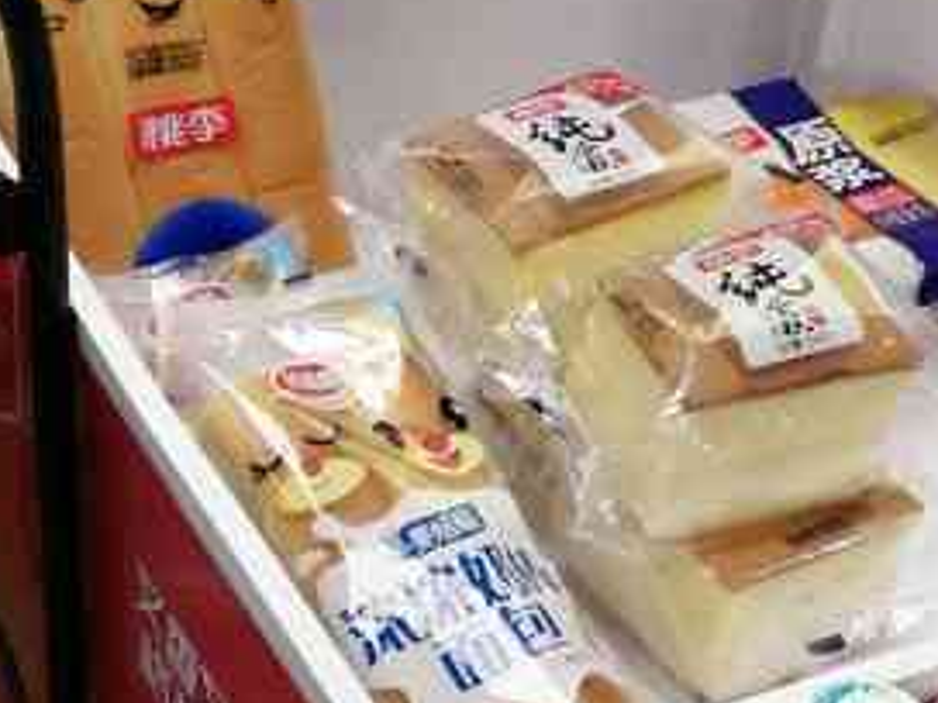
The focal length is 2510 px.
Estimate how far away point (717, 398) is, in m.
0.79
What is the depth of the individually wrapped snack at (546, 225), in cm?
88.1
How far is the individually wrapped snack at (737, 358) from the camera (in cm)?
81.9
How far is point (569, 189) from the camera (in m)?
0.85
